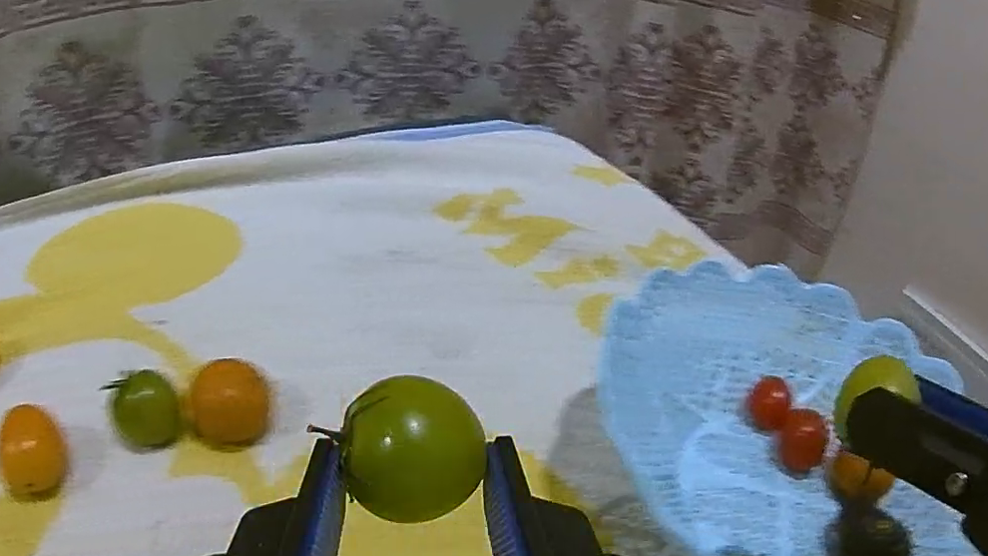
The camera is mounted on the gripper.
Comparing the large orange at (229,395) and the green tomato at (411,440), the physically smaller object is the green tomato.
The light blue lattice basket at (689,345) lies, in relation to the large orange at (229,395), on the right side of it in the image.
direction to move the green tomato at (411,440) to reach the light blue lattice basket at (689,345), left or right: right
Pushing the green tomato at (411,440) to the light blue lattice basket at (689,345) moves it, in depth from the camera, farther
